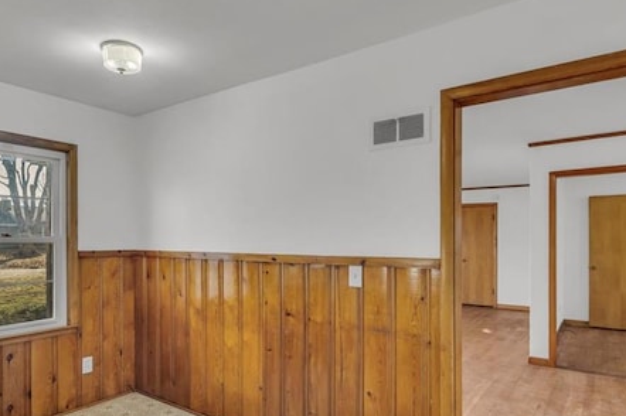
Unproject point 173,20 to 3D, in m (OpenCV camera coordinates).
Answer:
(-0.69, -0.92, 2.09)

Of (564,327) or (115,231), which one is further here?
(564,327)

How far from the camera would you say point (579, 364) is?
471 centimetres

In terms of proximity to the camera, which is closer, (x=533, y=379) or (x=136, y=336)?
(x=136, y=336)

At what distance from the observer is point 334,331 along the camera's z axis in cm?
249

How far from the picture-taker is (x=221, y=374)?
2939mm

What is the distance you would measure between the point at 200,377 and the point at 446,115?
8.03ft

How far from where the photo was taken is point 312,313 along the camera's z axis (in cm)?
258

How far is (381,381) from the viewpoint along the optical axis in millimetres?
2315

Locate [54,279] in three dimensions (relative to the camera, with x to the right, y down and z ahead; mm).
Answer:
(-2000, 552, 3059)

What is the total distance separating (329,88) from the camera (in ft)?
8.61

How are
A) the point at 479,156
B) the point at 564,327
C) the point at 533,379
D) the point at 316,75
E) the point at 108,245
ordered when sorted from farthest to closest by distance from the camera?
1. the point at 564,327
2. the point at 479,156
3. the point at 533,379
4. the point at 108,245
5. the point at 316,75

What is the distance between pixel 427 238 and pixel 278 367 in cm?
128

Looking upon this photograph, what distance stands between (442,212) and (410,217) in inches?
6.9

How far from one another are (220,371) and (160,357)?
68cm

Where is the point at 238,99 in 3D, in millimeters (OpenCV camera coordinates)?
(-536, -762, 3015)

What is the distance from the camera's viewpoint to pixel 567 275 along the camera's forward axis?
264 inches

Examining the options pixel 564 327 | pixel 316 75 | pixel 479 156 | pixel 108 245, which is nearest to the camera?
pixel 316 75

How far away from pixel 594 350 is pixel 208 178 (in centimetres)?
503

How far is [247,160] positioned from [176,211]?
82 centimetres

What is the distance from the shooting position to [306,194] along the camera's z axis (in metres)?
2.66

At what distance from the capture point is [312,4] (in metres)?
2.03
